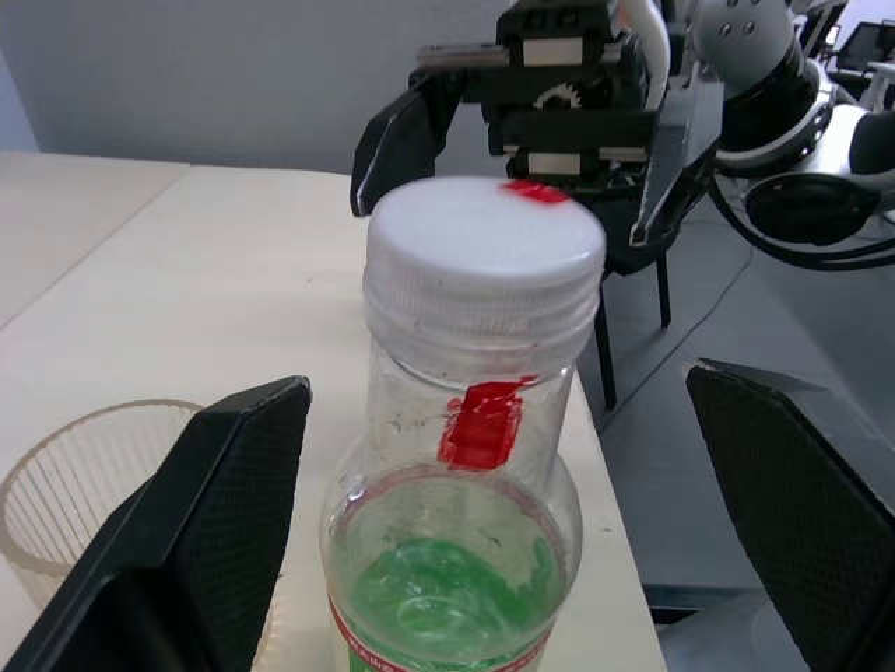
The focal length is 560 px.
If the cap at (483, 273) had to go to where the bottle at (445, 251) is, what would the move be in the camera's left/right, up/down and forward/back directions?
Left: 5 mm; up: 3 mm; forward: 3 mm.
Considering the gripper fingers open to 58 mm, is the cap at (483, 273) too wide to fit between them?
No.
